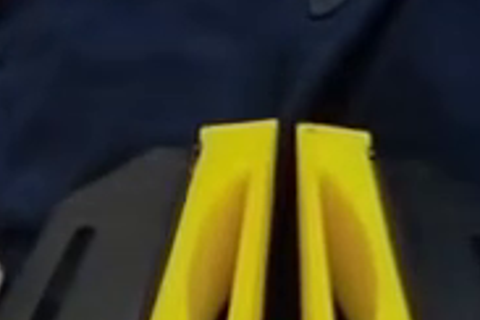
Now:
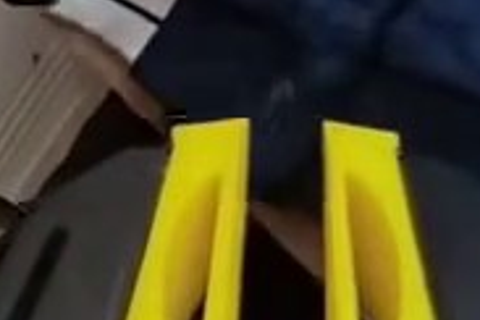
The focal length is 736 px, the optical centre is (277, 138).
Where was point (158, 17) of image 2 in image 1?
out of view
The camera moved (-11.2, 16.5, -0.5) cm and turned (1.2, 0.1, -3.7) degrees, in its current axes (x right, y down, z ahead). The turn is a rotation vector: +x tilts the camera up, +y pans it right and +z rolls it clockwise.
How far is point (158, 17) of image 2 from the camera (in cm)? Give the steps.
In image 1: out of view, so can't triangulate
Depth ≈ 42.5 cm
